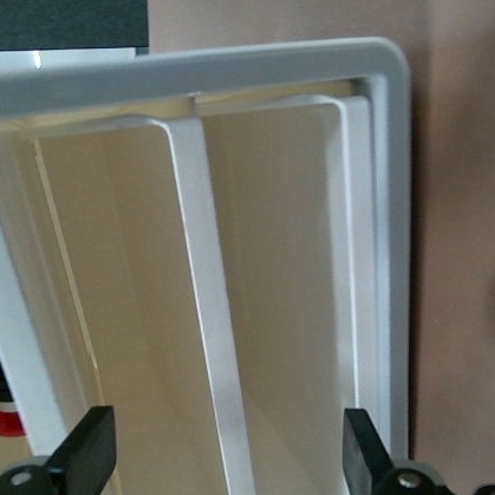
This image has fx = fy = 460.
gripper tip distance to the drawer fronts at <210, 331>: 4 cm
